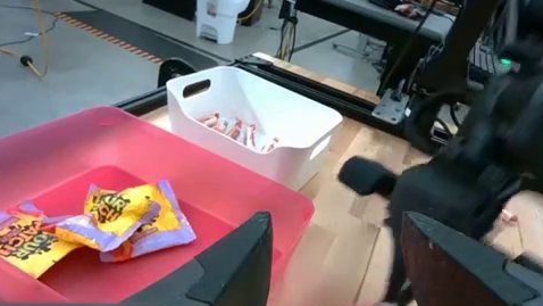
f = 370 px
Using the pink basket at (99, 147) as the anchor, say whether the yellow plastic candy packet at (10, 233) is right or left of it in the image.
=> Left.
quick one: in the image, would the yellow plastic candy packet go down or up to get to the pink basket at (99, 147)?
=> Up.
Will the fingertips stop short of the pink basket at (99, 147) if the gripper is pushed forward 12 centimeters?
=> Yes.
